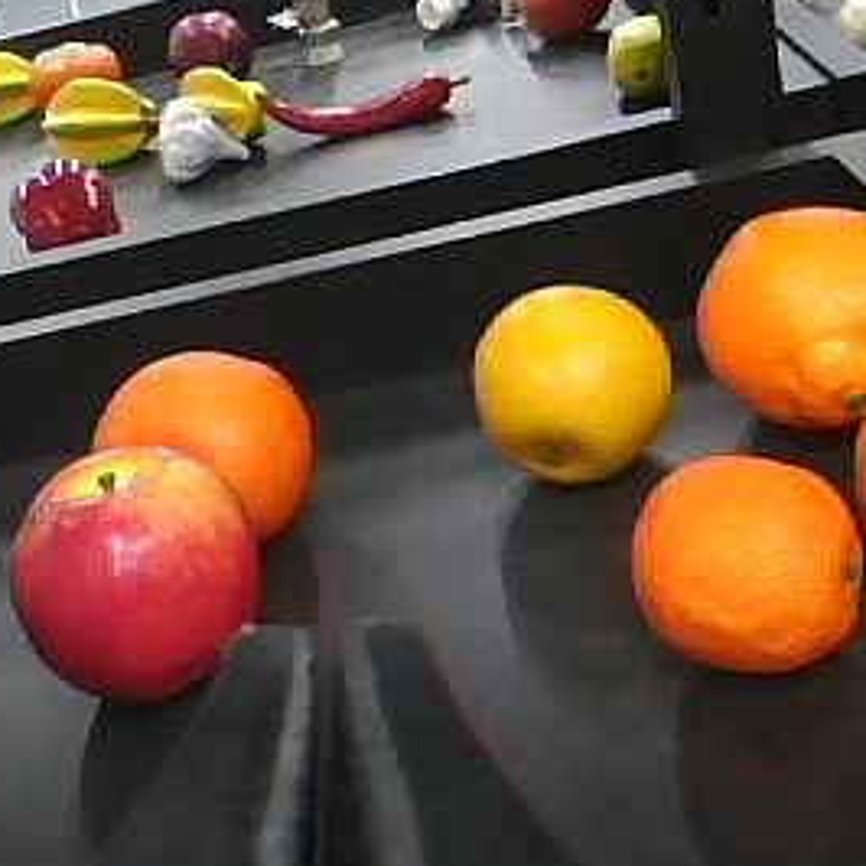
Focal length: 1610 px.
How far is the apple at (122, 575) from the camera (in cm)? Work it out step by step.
True span ~ 9.3 cm
Edge pixels: (22, 626), (247, 514)
Span in the image = sqrt((247 - 22)**2 + (626 - 514)**2) = 251 px
Distance = focal length * true span / span in the image = 1610 * 9.3 / 251 = 59.7 cm
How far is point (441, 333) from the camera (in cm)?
83.7
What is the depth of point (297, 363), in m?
0.843
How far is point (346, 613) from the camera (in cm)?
65.6
